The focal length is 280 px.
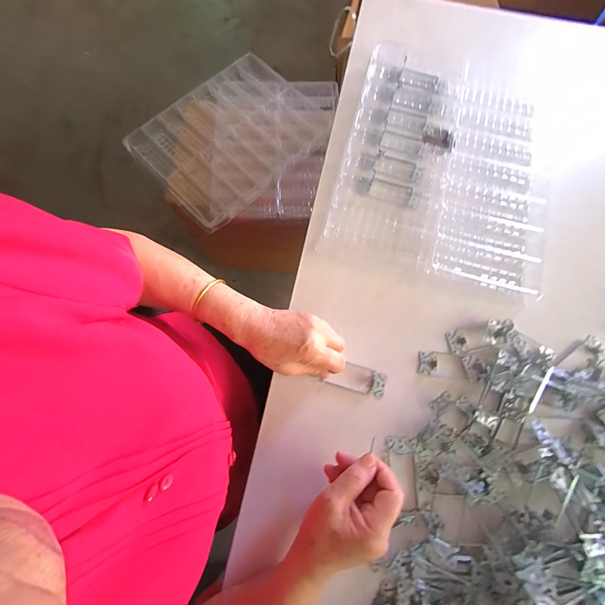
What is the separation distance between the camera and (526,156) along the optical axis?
48.7 centimetres

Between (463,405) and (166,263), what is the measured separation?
0.45 metres

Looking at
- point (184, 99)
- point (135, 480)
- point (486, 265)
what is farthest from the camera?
point (184, 99)

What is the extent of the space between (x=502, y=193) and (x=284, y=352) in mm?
455

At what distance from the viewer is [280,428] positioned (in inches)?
15.99

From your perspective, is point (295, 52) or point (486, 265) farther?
point (295, 52)

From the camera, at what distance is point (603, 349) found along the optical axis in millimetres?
420

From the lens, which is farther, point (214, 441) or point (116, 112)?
point (116, 112)

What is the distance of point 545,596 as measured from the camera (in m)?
0.31

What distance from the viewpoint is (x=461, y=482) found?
1.191ft

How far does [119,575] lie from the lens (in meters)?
0.19

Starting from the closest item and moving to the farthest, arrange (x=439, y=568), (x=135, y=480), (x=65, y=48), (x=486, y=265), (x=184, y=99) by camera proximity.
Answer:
1. (x=135, y=480)
2. (x=439, y=568)
3. (x=486, y=265)
4. (x=184, y=99)
5. (x=65, y=48)

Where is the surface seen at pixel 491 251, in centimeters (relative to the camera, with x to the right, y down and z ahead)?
(30.5, -8.3, 45.3)

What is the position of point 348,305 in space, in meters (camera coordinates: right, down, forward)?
(0.071, 0.005, 0.435)

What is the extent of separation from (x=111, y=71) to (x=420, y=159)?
197.0 centimetres

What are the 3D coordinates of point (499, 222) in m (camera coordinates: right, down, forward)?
(0.324, -0.132, 0.463)

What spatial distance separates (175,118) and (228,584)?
94.3 centimetres

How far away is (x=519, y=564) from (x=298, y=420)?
300 millimetres

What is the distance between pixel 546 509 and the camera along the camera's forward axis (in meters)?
0.36

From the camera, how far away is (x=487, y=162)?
487 millimetres

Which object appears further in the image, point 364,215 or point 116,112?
point 116,112

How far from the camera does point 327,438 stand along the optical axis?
38.6cm

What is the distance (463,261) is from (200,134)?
0.72 meters
